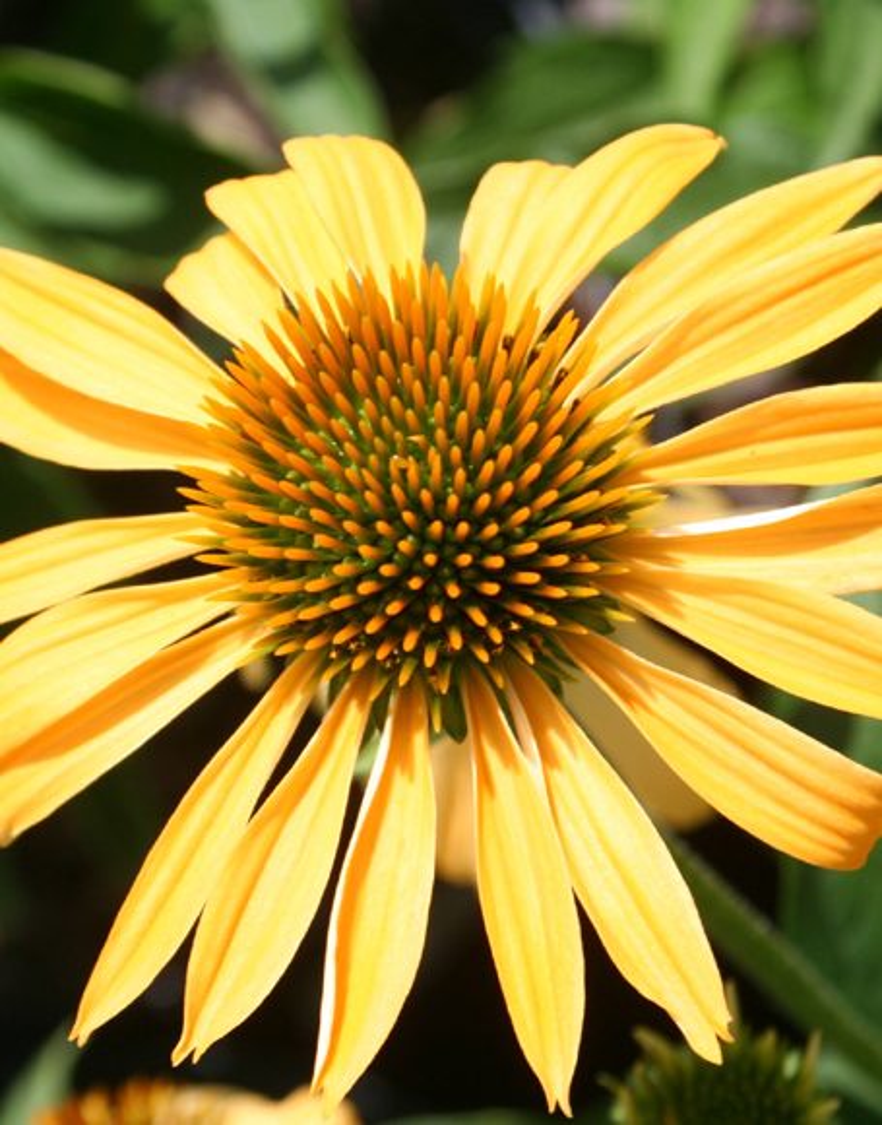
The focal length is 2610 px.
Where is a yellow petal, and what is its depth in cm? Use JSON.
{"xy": [524, 899], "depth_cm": 19.1}
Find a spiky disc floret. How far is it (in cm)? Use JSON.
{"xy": [417, 485], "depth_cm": 20.5}
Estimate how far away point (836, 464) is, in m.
0.20
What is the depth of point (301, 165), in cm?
22.2
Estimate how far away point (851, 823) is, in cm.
18.7
